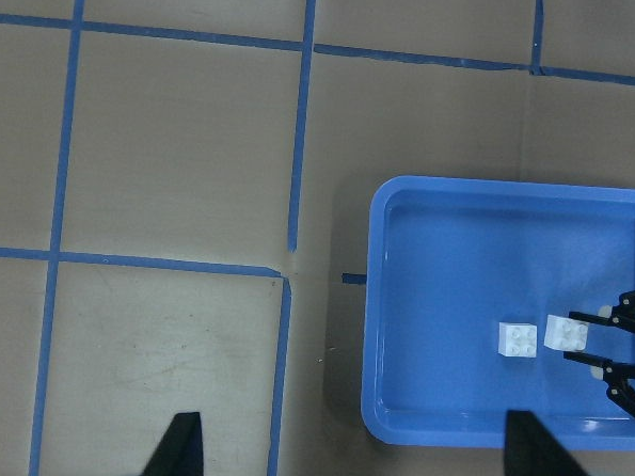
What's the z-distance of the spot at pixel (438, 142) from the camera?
about 0.534 m
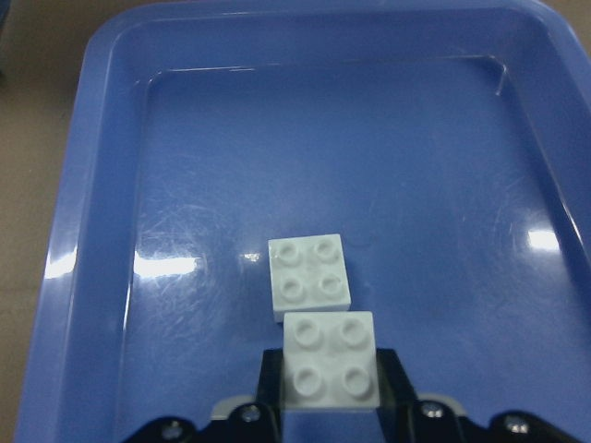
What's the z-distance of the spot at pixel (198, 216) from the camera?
about 0.215 m
